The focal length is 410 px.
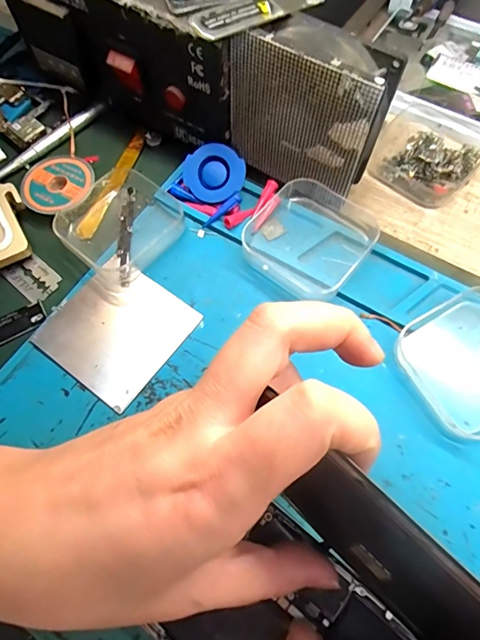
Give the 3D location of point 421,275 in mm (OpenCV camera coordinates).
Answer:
(102, -25, 233)

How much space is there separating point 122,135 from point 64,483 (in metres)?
0.244

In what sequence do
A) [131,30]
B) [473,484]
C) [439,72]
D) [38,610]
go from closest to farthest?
[38,610]
[473,484]
[131,30]
[439,72]

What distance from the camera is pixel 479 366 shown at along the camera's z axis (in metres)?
0.213

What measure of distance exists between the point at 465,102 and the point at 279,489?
30.1 centimetres

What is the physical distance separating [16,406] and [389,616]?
0.196 m

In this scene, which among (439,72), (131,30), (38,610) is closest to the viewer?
(38,610)

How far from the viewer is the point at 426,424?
0.671 ft

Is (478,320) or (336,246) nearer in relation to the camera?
(478,320)

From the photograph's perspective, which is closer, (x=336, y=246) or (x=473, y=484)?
(x=473, y=484)

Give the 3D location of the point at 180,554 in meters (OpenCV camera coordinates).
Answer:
(-0.018, 0.070, 0.124)

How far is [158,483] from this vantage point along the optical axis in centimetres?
12.6

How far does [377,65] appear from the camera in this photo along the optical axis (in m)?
0.194

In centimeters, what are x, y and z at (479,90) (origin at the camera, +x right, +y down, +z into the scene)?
(16.7, -16.1, 29.1)

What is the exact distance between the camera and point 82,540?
0.125m

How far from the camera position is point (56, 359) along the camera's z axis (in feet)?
0.723

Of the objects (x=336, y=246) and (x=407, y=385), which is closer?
(x=407, y=385)

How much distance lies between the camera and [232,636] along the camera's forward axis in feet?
0.541

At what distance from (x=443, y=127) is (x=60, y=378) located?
0.950ft

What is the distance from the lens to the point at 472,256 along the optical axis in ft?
0.815

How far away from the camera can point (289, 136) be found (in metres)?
0.232

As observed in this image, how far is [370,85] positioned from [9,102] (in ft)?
0.833

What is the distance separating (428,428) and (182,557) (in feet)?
0.448
